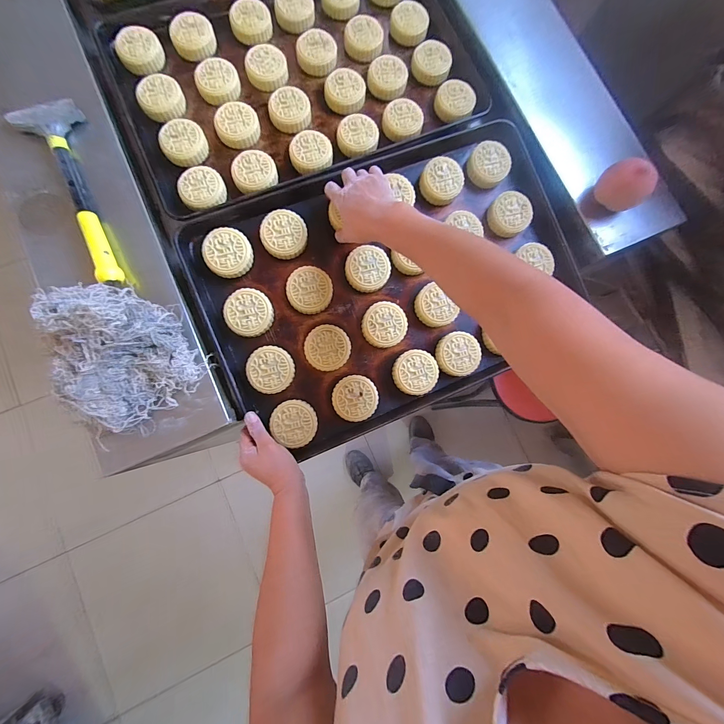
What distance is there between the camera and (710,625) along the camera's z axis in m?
0.14

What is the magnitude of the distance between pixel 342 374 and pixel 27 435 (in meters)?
1.79

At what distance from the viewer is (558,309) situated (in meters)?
0.26

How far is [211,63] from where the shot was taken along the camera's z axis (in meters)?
0.54

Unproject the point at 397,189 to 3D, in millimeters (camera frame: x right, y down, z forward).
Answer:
(58, -283, 513)

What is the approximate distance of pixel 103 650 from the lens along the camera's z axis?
117.2 cm

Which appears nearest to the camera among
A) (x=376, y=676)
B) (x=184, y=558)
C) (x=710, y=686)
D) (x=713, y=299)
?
(x=710, y=686)

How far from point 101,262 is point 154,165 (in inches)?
8.05

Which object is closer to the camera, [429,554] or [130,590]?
[429,554]

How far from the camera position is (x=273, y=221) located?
489 millimetres

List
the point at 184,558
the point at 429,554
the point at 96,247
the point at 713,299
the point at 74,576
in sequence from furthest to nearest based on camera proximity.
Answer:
the point at 184,558, the point at 74,576, the point at 713,299, the point at 96,247, the point at 429,554

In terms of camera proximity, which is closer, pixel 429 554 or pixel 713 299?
pixel 429 554

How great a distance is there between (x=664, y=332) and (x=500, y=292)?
731 millimetres

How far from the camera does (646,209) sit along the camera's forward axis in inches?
20.83

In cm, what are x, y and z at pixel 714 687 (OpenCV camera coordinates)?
(14.7, 13.6, 13.1)

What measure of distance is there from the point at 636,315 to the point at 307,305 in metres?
0.81

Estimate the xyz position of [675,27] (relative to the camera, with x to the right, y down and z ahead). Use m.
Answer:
(0.806, -0.860, 0.806)

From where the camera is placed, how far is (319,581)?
38.8 centimetres

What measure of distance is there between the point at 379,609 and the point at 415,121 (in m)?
0.70

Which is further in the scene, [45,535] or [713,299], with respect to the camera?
[45,535]

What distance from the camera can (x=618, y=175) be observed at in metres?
0.48

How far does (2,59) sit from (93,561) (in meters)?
1.51

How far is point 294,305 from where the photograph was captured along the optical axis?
0.49 m
